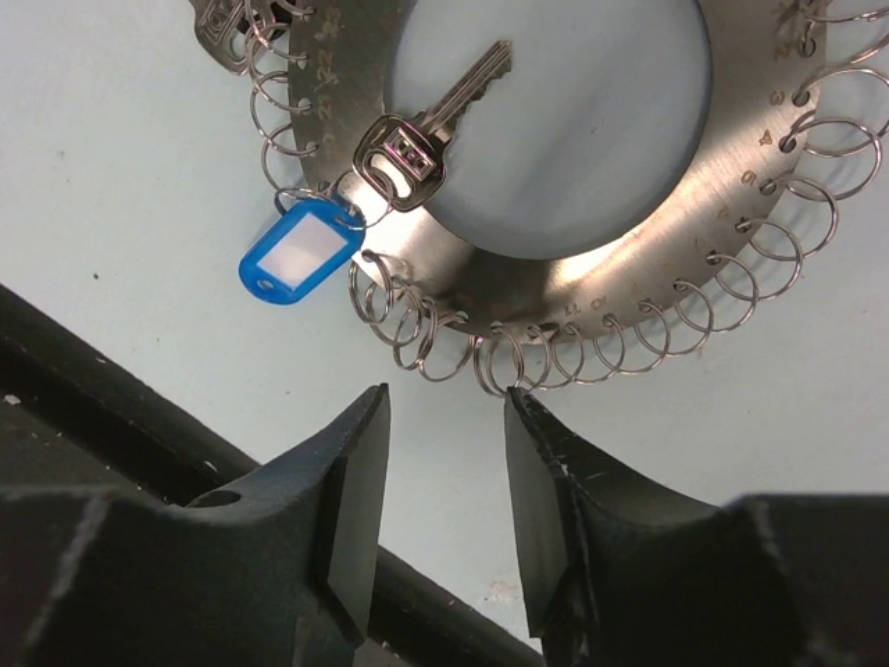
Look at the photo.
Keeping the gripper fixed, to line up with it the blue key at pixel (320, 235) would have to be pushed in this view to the right.
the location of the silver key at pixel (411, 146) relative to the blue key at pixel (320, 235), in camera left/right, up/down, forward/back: 2.9 cm to the right, 2.3 cm up and 1.2 cm back
